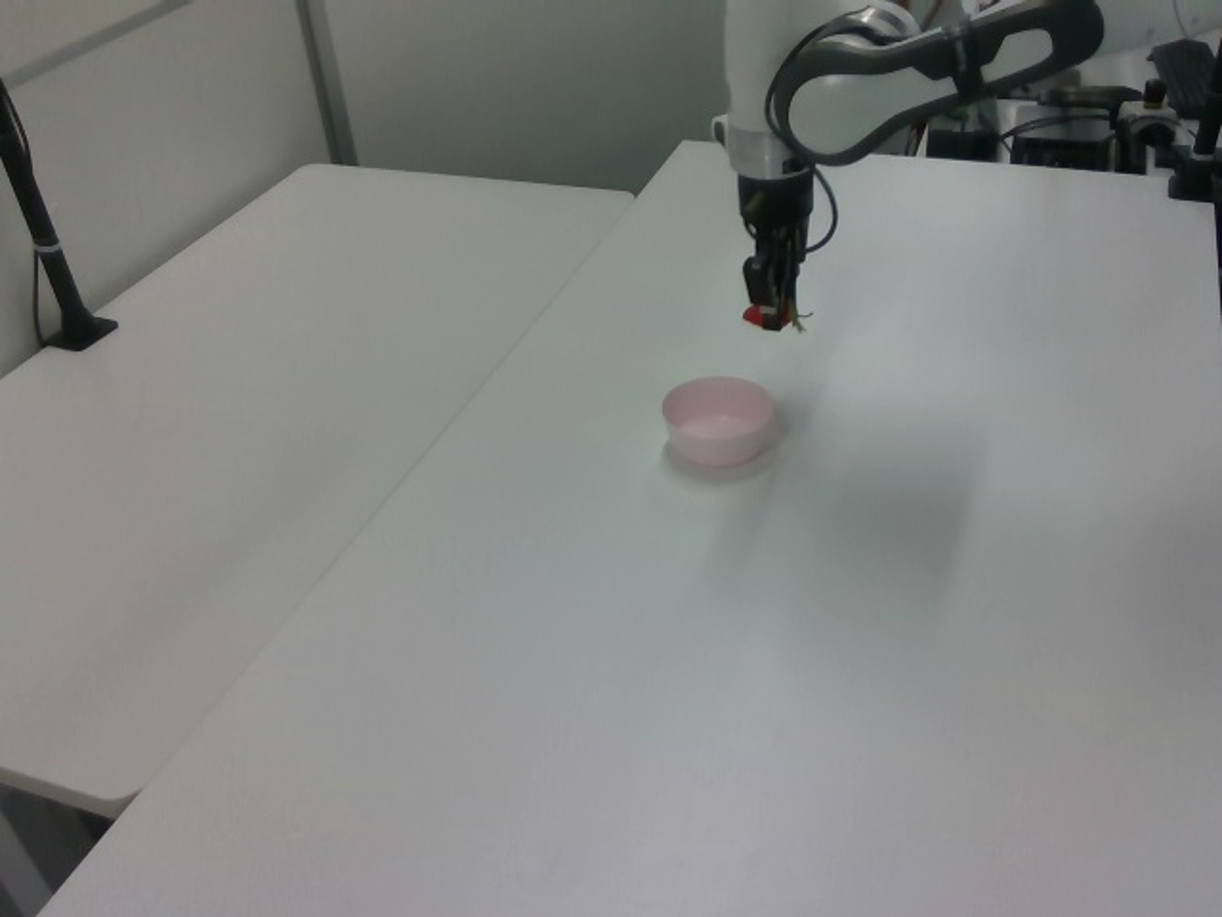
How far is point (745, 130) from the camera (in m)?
1.091
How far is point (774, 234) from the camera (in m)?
1.154
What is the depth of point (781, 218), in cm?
114.2
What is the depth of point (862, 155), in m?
0.981
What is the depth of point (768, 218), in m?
1.144
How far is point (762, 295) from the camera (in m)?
1.191
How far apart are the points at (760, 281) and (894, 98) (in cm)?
27.0
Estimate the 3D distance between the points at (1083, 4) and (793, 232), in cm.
38.1
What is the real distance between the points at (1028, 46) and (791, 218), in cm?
30.3
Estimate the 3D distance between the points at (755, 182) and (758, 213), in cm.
3.0
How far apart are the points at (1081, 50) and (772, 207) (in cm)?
32.8
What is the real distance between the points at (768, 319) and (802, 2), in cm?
32.6
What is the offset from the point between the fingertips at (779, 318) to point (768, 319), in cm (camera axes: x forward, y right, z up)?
-3.4, -1.7, -0.6
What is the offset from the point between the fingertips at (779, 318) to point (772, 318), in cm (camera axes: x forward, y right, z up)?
-3.7, -1.3, -0.4
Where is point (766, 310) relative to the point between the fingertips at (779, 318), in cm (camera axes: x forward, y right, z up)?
-3.9, -2.0, 0.3
